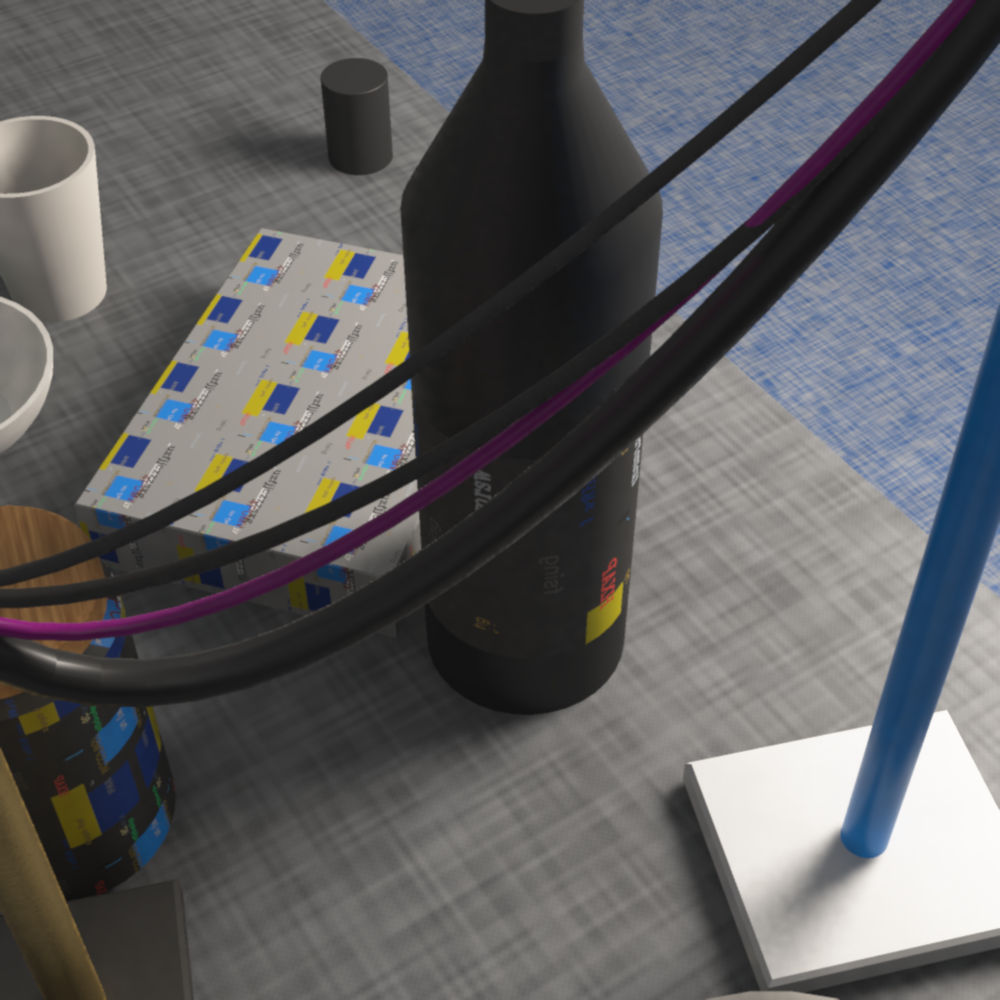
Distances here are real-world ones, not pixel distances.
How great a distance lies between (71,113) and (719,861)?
0.64 meters

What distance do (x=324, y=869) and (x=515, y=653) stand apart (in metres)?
0.11

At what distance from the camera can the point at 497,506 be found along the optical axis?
1.350 feet

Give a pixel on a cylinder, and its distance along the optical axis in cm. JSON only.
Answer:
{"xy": [357, 116], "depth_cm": 89.4}

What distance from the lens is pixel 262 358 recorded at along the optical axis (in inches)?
29.60

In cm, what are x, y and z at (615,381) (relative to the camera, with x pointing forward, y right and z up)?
(53.2, 4.0, 4.1)

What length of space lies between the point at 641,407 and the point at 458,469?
50 mm

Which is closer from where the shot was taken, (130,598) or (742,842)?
(742,842)

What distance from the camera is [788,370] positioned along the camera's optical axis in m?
2.00

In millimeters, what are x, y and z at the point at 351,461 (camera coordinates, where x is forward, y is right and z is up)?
(704, -68, 18)

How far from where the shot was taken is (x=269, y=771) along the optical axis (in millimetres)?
639

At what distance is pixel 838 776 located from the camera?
61.9 cm

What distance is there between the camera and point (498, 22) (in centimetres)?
45.7

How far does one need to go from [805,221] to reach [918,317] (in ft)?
5.87

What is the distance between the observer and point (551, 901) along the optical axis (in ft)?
1.96

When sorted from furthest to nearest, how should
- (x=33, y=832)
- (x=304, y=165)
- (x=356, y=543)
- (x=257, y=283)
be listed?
1. (x=304, y=165)
2. (x=257, y=283)
3. (x=33, y=832)
4. (x=356, y=543)

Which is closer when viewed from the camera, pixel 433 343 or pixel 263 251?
pixel 433 343

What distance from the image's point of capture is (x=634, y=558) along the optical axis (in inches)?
28.25
